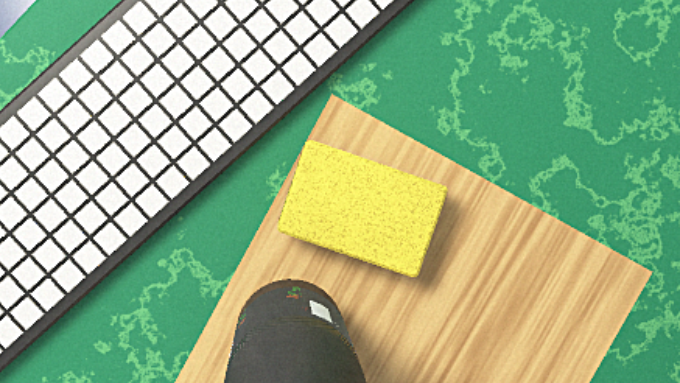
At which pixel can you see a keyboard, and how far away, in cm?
(157, 98), 67.5 cm

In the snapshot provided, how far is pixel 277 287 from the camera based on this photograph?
0.666 meters

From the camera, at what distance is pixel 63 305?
0.677 metres

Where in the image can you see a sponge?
[361,209]

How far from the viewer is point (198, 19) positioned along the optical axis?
67.4cm

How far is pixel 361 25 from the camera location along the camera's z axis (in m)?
0.678

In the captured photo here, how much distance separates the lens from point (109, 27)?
671mm

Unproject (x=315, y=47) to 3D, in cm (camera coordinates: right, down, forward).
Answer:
(-1.7, -9.6, 67.7)

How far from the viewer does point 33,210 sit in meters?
0.673

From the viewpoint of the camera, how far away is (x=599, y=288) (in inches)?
28.10

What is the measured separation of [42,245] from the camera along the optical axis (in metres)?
0.672
